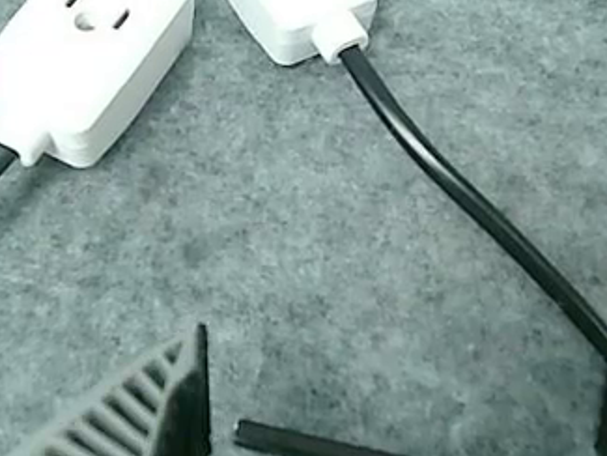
| the surface at (282, 60) range from camera | 0.197 m |
| est. distance the surface at (340, 111) to the surface at (495, 185) | 0.040 m |
| sensor-to-surface at (495, 185) distance | 0.194 m |
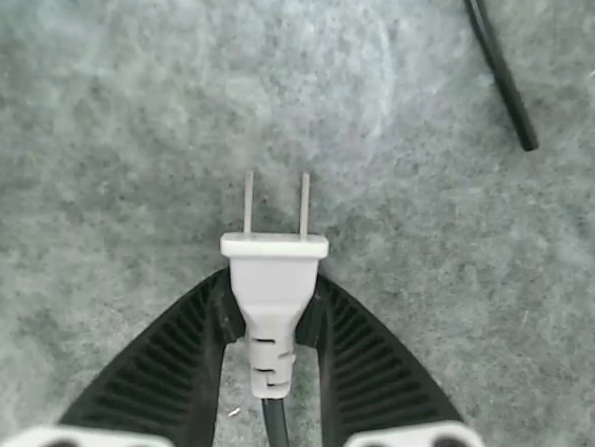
| the surface at (238, 153) range from camera | 0.111 m |
| est. distance the surface at (555, 151) to the surface at (172, 219) | 0.094 m |
| sensor-to-surface at (555, 151) distance | 0.114 m |
